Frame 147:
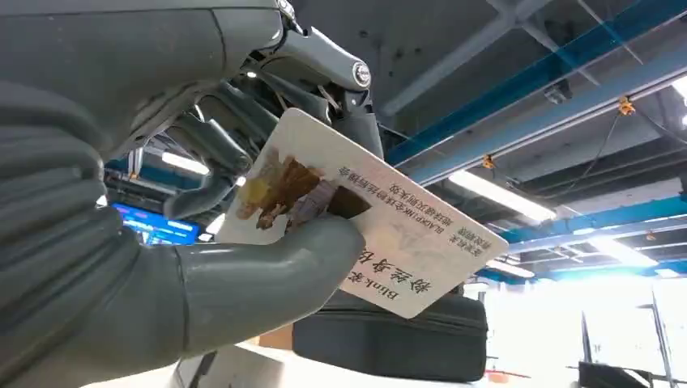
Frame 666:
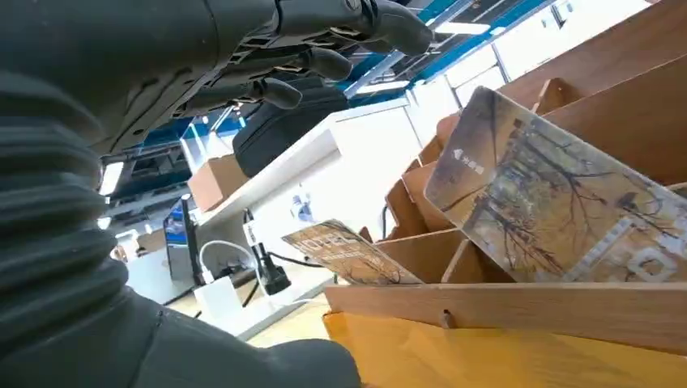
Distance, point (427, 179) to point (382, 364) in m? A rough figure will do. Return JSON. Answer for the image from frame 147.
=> {"result_m": 2.4}
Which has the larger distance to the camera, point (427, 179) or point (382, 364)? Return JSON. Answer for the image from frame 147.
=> {"result": "point (427, 179)"}
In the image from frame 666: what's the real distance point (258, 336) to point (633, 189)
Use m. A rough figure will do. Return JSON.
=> {"result_m": 0.4}
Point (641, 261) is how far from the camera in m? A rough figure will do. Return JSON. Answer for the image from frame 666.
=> {"result_m": 0.1}
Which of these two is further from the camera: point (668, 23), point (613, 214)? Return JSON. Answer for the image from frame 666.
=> {"result": "point (668, 23)"}
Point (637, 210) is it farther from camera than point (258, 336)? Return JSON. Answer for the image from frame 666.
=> {"result": false}
